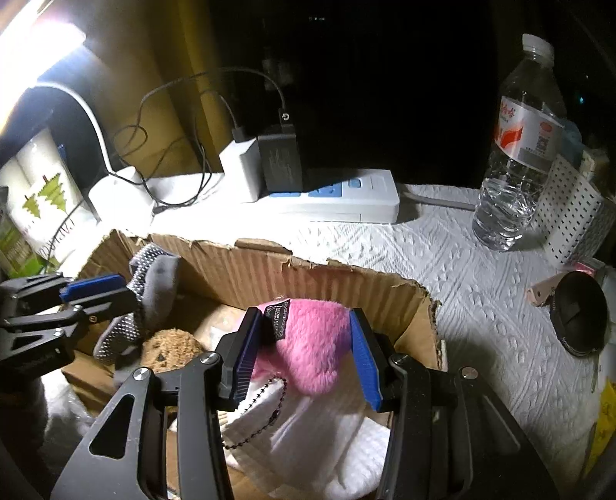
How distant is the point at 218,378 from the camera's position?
0.070 metres

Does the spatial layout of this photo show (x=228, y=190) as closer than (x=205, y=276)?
No

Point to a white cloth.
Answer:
(327, 454)

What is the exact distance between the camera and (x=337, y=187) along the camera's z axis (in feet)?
0.785

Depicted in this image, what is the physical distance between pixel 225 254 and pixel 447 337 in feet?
0.550

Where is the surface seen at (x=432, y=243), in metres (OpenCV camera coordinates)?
(0.124, -0.007, 0.209)

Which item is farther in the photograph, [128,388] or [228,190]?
[228,190]

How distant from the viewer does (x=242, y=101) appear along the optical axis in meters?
0.206

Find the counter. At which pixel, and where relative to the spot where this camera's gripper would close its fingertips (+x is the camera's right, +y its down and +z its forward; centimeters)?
[481, 269], offset (16.8, -1.8, 5.2)

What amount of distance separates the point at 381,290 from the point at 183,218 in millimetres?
258

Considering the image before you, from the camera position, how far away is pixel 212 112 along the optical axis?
352mm

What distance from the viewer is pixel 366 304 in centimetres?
12.5

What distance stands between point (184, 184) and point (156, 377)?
31.7 centimetres

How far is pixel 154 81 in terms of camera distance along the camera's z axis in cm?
27.5

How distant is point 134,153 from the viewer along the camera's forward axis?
1.131ft

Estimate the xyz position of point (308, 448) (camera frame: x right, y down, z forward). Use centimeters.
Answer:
(0.2, 11.9, 10.6)

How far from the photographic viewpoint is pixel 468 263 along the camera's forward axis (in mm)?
188

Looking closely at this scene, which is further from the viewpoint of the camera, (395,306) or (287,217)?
(287,217)

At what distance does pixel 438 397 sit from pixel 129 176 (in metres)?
0.360

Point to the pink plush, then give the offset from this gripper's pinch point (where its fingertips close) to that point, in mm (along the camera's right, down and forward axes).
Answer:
(312, 342), offset (2, 6, -26)
